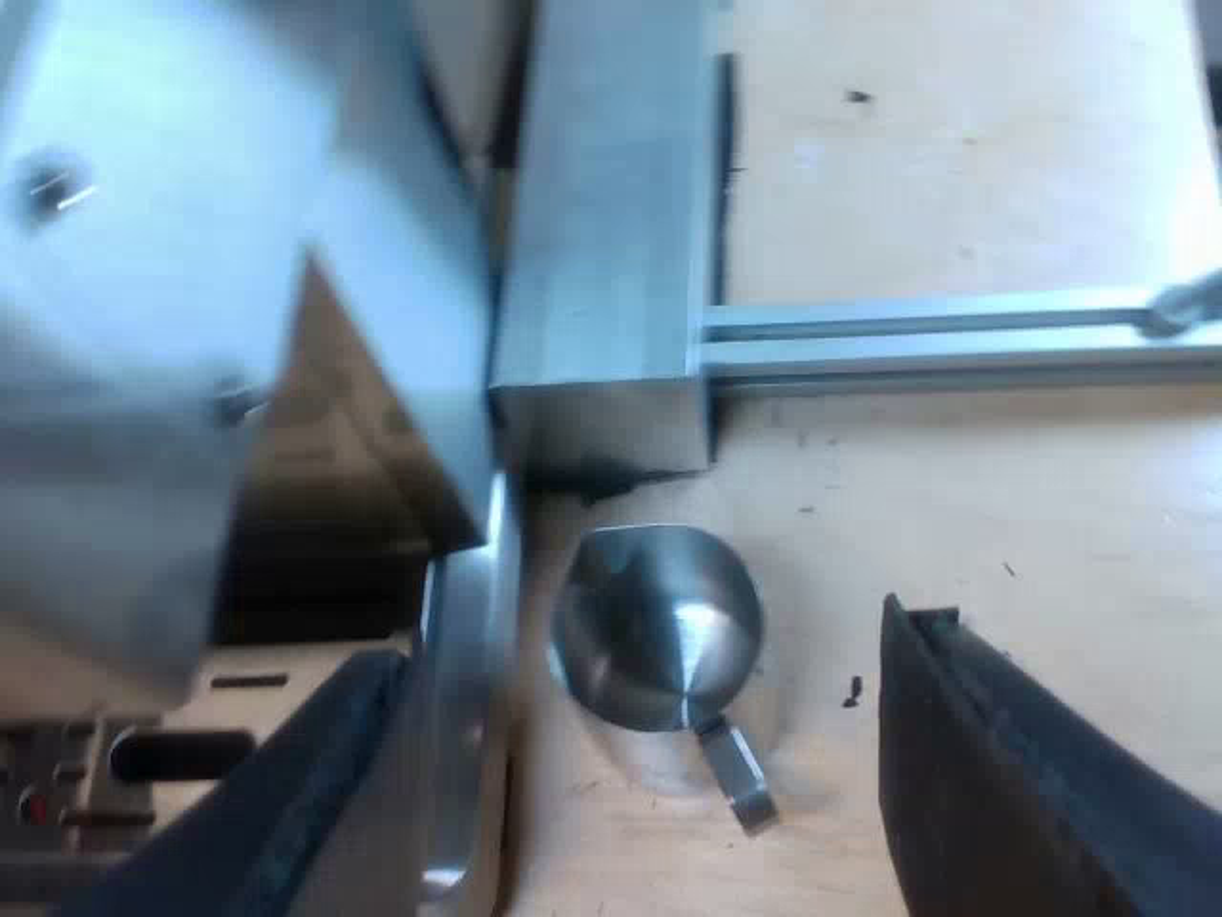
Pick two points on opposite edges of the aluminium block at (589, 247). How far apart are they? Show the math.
Actual size ≈ 8.3 cm
Opposite edges: (507, 246), (712, 250)
Size in pixels = sqrt((712 - 507)^2 + (250 - 246)^2) = 205 px
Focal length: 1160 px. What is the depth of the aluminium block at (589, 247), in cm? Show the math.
Depth = focal length * actual size / size in pixels = 1160 * 8.3 / 205 = 47.0 cm
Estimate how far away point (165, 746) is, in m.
0.427
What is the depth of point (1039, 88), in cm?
56.9
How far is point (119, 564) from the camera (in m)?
0.227
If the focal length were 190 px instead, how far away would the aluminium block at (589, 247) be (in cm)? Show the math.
Depth = focal length * actual size / size in pixels = 190 * 8.3 / 205 = 7.7 cm
